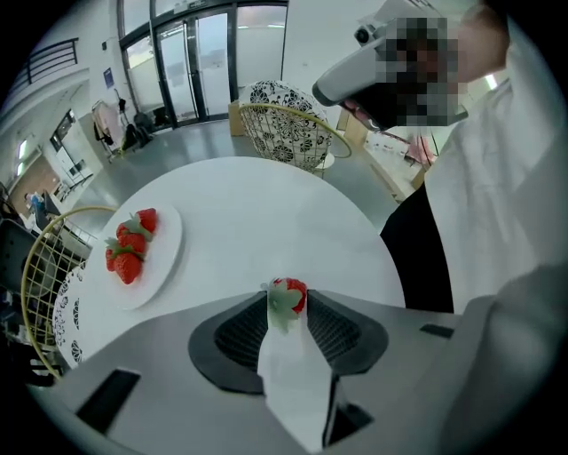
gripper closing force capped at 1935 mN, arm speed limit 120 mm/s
- How far away does the surface at (x=385, y=172) sit from the point where this was shot?
- Approx. 186 centimeters
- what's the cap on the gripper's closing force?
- 1935 mN
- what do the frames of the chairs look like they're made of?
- they look like gold-coloured metal wire.
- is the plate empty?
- no, it has strawberries on it
- What's the depth to the white plate near (x=163, y=259)?
- Approx. 12 centimeters
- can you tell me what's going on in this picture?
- a gripper is holding a strawberry over a round white table with a plate of strawberries on it, while someone stands at the right in a bright room with glass doors.
